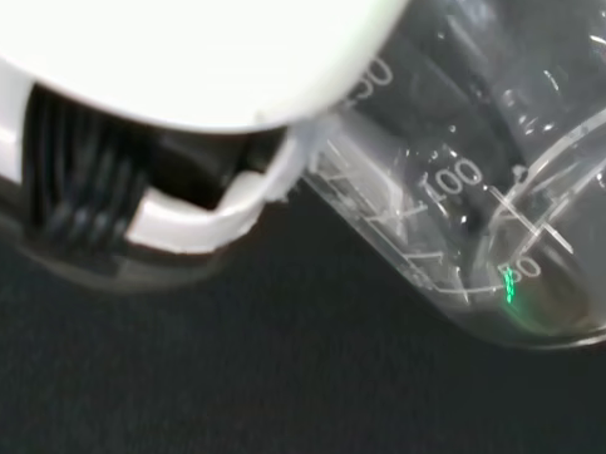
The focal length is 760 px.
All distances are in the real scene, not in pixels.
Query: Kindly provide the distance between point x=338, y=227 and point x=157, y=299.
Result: About 6 centimeters, straight-line.
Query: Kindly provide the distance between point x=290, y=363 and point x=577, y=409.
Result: About 10 centimeters, straight-line.
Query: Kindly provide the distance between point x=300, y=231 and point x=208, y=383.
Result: About 6 centimeters, straight-line.
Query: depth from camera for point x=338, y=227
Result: I'd estimate 25 centimeters.
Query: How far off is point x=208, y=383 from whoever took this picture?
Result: I'd say 25 centimeters.
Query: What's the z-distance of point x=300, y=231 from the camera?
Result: Roughly 25 centimeters.
